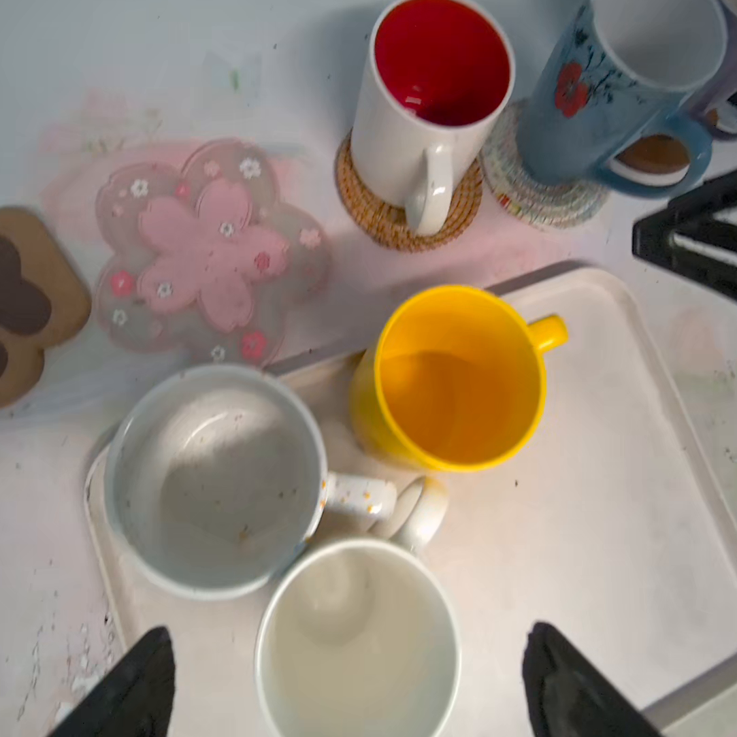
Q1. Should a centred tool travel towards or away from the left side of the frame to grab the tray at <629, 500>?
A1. Away from

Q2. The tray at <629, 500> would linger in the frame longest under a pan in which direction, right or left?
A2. Right

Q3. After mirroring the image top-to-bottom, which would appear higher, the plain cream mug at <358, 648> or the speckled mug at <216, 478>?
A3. The plain cream mug

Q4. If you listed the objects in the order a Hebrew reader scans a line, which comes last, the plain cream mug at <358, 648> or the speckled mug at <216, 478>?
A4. The speckled mug

